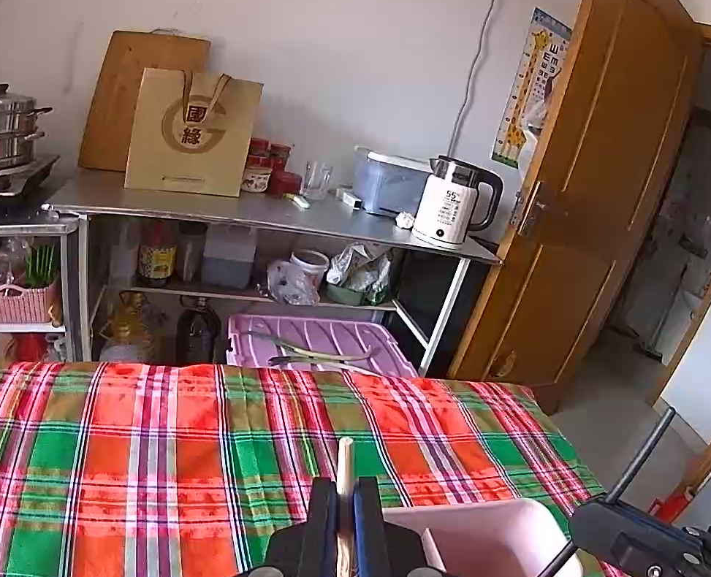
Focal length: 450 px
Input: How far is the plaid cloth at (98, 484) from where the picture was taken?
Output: About 29.9 centimeters.
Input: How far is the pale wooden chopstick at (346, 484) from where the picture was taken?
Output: About 11.1 centimeters.
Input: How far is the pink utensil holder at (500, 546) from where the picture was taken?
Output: About 23.0 centimeters.
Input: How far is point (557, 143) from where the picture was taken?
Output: About 118.3 centimeters.
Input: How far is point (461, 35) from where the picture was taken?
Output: About 139.4 centimeters.
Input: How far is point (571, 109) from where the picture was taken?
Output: About 114.7 centimeters.
